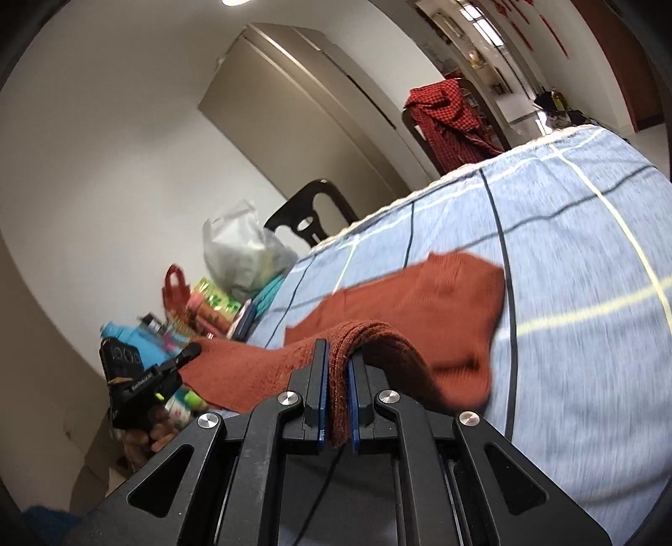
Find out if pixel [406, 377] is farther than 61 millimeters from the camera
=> Yes.
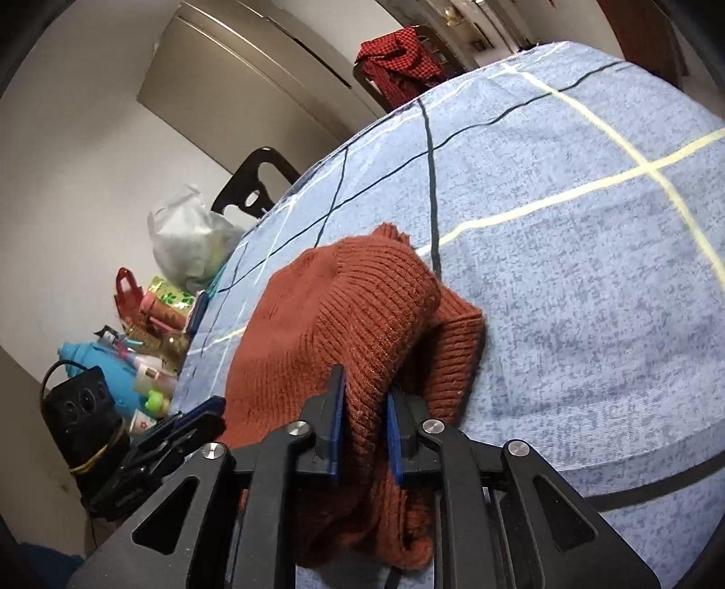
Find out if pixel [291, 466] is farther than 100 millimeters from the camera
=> No.
